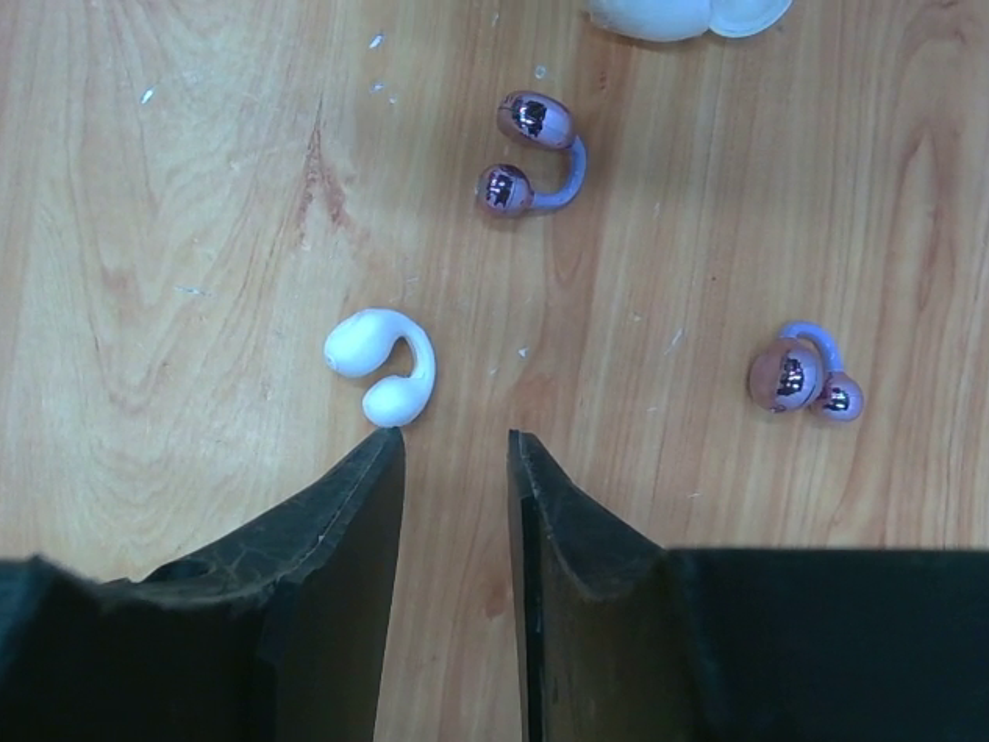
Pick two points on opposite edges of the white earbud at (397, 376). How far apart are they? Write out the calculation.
True size ≈ 2.7 cm
Edge pixels: (352, 316), (422, 410)
Apparent size = √((422 - 352)² + (410 - 316)²) = 117 px
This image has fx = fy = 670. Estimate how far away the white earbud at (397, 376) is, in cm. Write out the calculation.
Distance = focal length · true size / apparent size = 670 · 2.7 / 117 = 15.5 cm
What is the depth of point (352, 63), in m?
0.160
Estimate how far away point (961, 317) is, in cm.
18.3
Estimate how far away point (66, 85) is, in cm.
15.2
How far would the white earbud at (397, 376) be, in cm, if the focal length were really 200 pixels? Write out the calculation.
Distance = focal length · true size / apparent size = 200 · 2.7 / 117 = 4.6 cm
